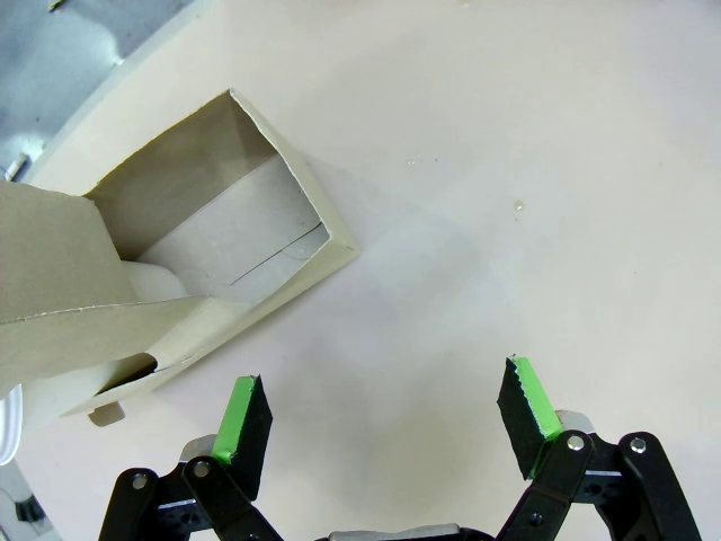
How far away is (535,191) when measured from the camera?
0.230 metres

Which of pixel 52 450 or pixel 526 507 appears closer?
pixel 526 507

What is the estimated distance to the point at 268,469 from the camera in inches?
9.70

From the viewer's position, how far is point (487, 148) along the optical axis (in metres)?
0.236

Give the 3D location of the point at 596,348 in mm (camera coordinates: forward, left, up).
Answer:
(220, -145, -44)

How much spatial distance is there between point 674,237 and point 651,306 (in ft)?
0.164

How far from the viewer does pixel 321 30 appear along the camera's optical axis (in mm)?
257

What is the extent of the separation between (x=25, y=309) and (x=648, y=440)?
0.573ft

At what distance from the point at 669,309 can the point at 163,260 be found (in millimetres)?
345

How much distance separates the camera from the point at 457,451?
9.03 inches

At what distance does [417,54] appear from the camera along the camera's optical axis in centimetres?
24.5

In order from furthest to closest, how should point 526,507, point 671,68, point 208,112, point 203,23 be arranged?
point 203,23 > point 671,68 > point 208,112 > point 526,507

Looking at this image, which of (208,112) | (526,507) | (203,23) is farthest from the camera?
(203,23)

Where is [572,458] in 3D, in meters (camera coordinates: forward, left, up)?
(0.079, -0.049, -0.042)

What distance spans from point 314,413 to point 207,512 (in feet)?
0.557

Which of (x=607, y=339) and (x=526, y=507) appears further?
(x=607, y=339)

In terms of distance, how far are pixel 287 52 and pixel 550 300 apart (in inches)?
9.55

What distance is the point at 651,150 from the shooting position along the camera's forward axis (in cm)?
21.8

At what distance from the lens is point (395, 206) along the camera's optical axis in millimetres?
243

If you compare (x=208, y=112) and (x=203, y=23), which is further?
(x=203, y=23)

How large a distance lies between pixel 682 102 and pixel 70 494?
0.610 m

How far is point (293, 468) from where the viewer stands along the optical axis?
244 millimetres

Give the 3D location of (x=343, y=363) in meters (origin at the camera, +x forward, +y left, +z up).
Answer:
(0.243, 0.010, -0.052)
